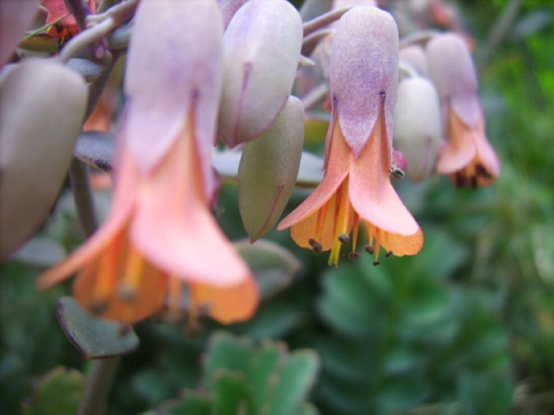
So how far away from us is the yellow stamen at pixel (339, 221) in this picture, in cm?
10.4 centimetres.
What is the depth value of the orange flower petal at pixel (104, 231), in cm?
8.2 centimetres.
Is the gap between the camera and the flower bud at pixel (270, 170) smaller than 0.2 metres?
Yes.
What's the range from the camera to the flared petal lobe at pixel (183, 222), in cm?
8.4 centimetres.
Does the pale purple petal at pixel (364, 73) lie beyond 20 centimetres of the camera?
No.
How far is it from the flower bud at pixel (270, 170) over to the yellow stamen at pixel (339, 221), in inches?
0.4 inches.
